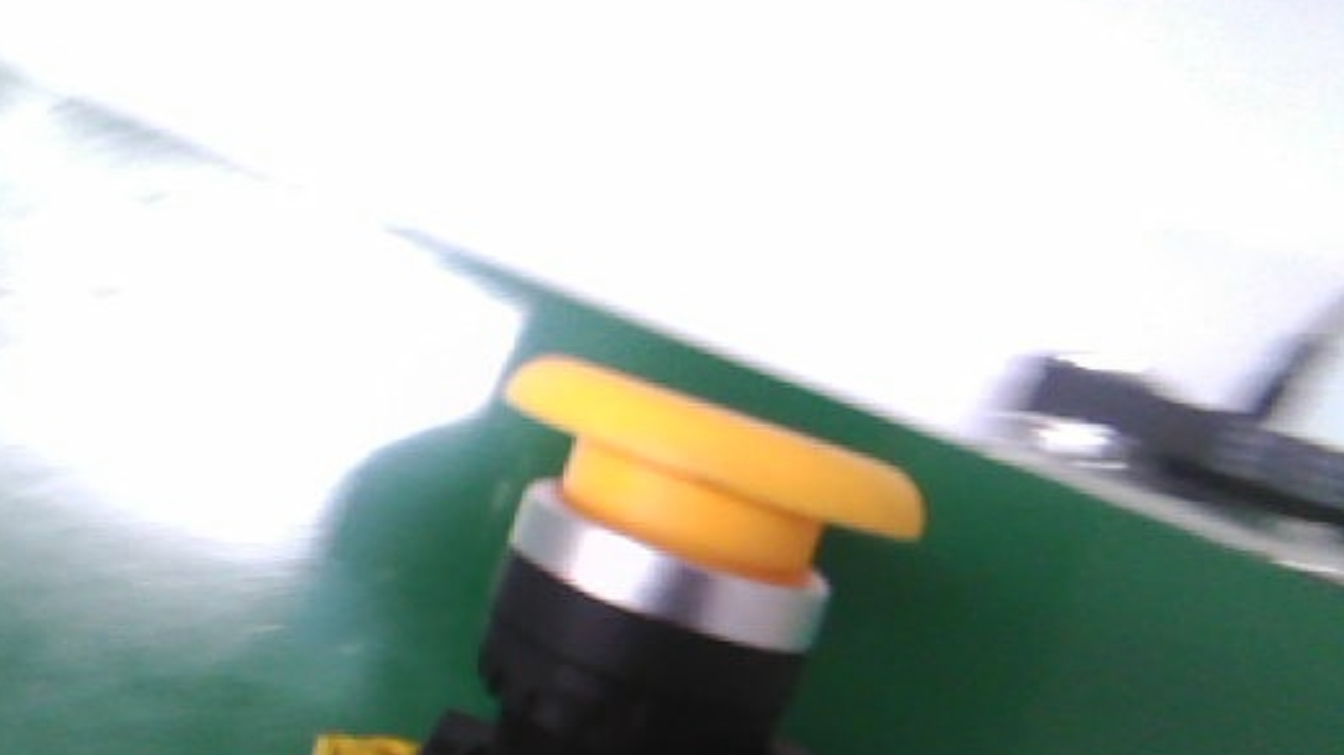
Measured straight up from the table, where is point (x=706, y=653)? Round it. 4 inches.
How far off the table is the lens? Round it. 8 inches.
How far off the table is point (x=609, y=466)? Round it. 4 inches.
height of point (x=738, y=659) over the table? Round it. 4 inches.
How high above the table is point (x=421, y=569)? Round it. 0 inches.
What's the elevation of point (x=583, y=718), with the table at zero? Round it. 4 inches.
